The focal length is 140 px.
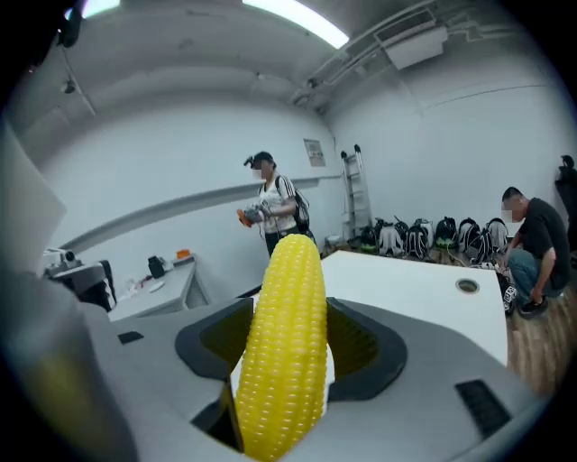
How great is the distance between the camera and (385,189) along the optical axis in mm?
2141

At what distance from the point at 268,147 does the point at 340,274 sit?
2.06 meters

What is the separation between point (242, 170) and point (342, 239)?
180.7 cm

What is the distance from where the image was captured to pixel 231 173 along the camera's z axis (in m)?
1.60

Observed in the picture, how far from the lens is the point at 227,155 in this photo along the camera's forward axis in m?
1.57

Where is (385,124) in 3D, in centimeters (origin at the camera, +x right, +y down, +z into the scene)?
(169.9, -187.0, 172.9)

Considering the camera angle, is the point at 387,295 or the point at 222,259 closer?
the point at 387,295

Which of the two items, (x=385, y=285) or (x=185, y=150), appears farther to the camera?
(x=185, y=150)

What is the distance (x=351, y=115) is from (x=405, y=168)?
1505mm

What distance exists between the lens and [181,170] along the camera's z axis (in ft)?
4.22

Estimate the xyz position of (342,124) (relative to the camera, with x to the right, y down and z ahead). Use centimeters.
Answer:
(114.5, -227.3, 236.8)

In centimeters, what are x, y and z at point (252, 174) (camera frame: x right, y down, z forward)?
(-48.3, -78.1, 175.8)

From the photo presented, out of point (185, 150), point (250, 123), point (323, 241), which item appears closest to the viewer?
point (185, 150)

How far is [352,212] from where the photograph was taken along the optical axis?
9.088ft

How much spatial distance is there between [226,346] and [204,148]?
79.46 inches

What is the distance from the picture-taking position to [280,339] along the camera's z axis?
0.07 m

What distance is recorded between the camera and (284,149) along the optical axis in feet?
6.62

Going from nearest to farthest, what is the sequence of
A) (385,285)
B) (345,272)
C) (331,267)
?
(385,285) → (345,272) → (331,267)

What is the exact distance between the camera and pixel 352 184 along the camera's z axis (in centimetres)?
265.0

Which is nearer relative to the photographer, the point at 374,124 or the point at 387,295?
the point at 387,295

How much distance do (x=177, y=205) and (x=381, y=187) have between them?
3.22 meters

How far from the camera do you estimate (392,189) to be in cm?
203.5

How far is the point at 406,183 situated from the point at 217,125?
303.0cm
